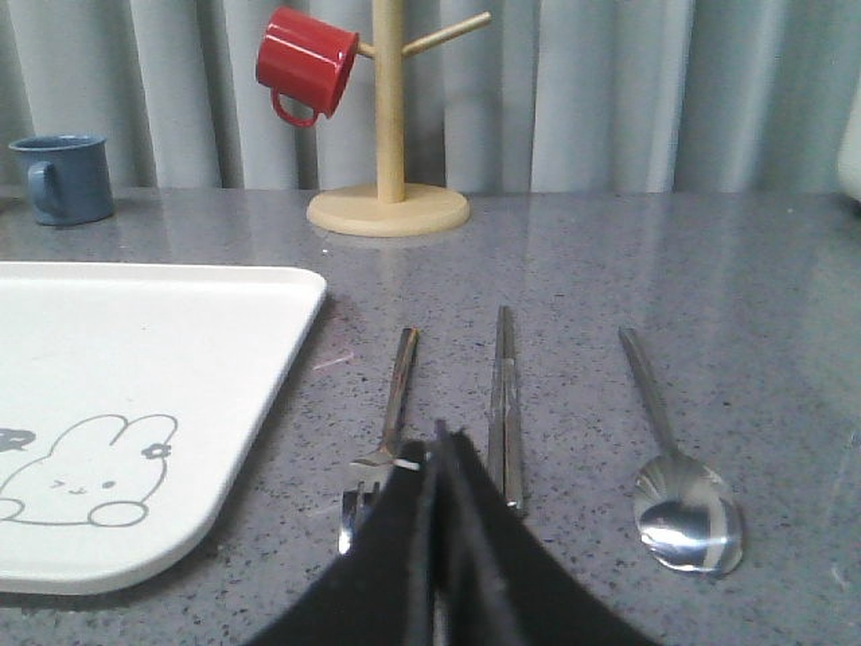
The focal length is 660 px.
If motion from the fork at pixel (x=396, y=400)'s position to the spoon at pixel (x=676, y=477)'s position continued one more equal step, would it end up to the right or left of the spoon at pixel (x=676, y=477)? right
After turning the image 90 degrees counterclockwise, is the spoon at pixel (x=676, y=477) above or below the fork at pixel (x=396, y=400)? above
